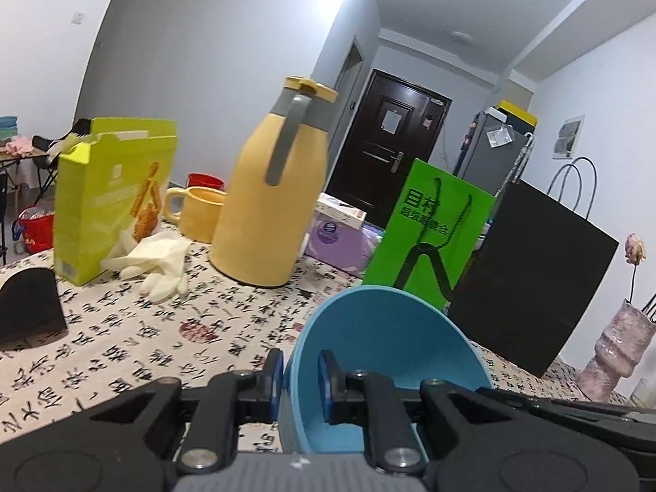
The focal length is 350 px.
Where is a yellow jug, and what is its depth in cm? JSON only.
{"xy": [272, 204], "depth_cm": 48.2}
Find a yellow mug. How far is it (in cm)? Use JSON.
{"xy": [197, 212], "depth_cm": 59.2}
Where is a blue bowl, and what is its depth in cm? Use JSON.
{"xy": [390, 348], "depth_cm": 22.3}
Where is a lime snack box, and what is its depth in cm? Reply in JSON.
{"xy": [113, 200], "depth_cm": 38.0}
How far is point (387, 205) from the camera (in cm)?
490.7
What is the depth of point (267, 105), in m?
2.736
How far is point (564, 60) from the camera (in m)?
1.968
